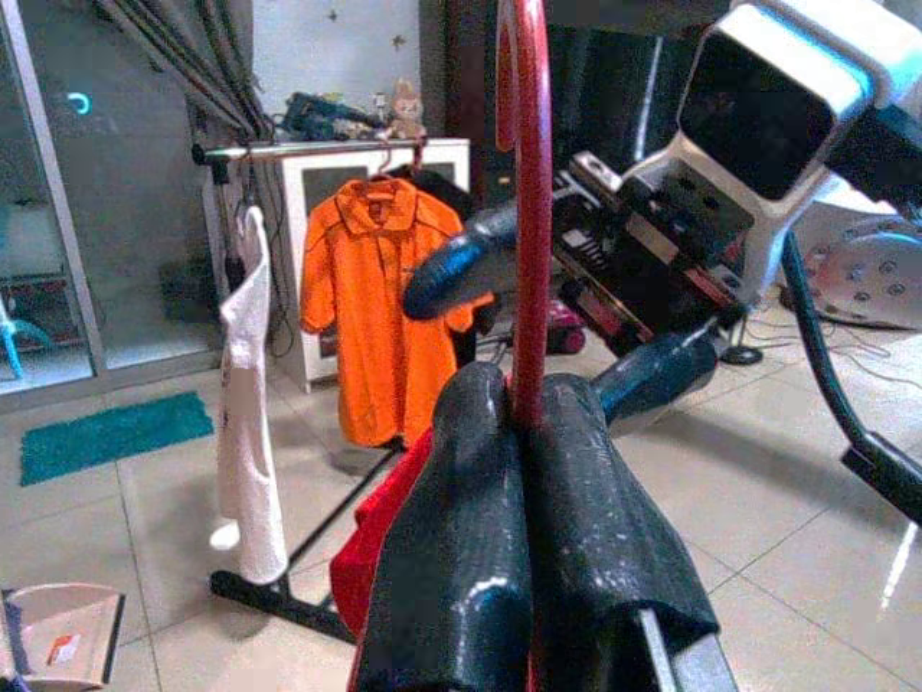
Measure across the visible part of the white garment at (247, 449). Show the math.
True size ≈ 61.4 cm
Edges: (235, 236), (256, 583)
Size in pixels = sqrt((256 - 235)^2 + (583 - 236)^2) = 348 px
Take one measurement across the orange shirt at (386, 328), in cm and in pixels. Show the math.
True size ≈ 61.7 cm
Edges: (386, 180), (386, 440)
Size in pixels = 440 - 180 = 260 px
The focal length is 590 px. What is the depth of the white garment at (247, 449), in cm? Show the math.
Distance = focal length * true size / size in pixels = 590 * 61.4 / 348 = 104.1 cm
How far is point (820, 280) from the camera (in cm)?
25.4
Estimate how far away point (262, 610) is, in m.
1.125
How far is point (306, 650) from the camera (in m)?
1.058
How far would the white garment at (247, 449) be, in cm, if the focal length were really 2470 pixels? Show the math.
Distance = focal length * true size / size in pixels = 2470 * 61.4 / 348 = 435.8 cm
